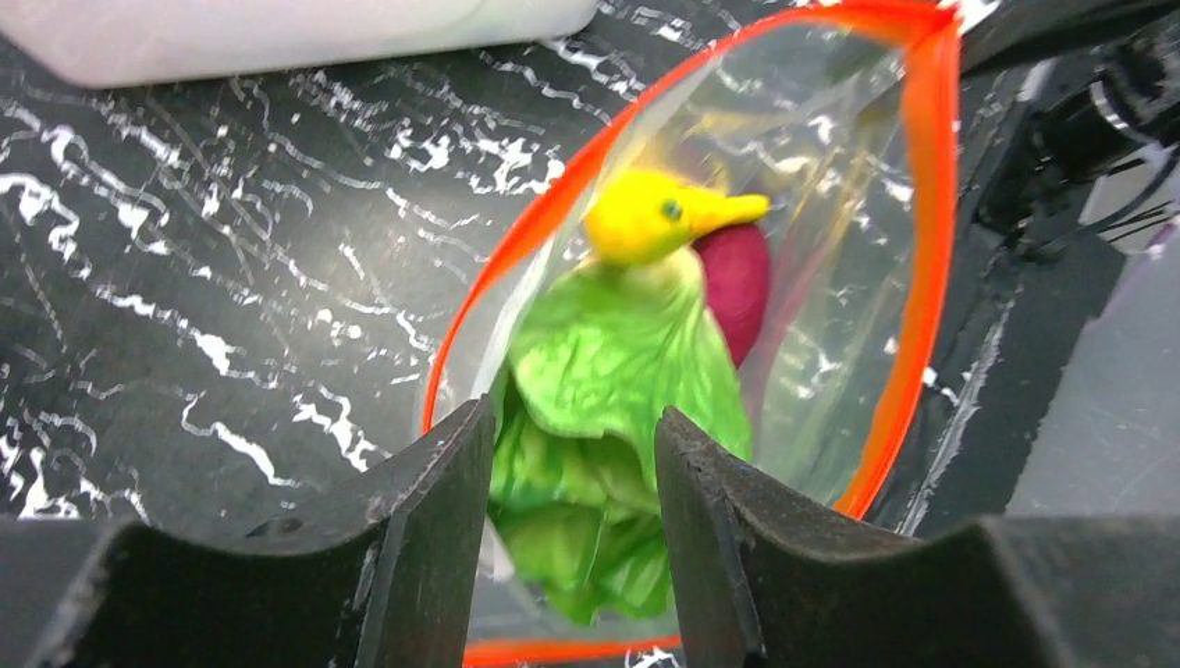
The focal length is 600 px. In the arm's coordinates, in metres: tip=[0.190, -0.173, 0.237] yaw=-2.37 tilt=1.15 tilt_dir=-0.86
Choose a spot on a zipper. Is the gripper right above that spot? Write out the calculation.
Zipper: pixel (939, 209)
Spot straight below the gripper: (560, 428)
Error right in the picture ≈ 0.091 m
Error up in the picture ≈ 0.051 m
Picture right, in the arm's axes = (cos(yaw), sin(yaw)) = (cos(-2.37), sin(-2.37)) = (-0.717, -0.697)
Picture up, in the arm's axes = (-sin(yaw), cos(yaw)) = (0.697, -0.717)
Move = error right · picture right + error up · picture up = 0.091 · (-0.717, -0.697) + 0.051 · (0.697, -0.717) = (-0.030, -0.100) m
Target = tip + move = (0.190, -0.173) + (-0.030, -0.100) = (0.160, -0.273) m
Distance to move = √((-0.030)² + (-0.100)²) = 0.104 m
Lined up (within 0.02 m)? 0.104 ≥ 0.02, so no
